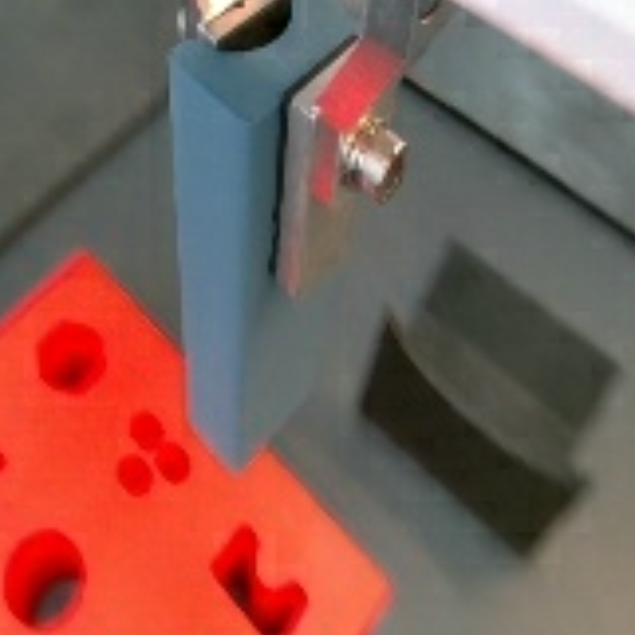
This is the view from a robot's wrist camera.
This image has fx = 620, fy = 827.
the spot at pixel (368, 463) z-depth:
384 mm
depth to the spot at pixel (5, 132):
415 mm
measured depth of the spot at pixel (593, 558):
377 mm
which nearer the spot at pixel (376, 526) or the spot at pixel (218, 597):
the spot at pixel (218, 597)
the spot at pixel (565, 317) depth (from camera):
458 mm
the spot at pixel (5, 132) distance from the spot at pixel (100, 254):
93 mm
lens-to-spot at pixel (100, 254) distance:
426 mm
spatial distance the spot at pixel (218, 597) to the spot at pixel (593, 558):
225 mm
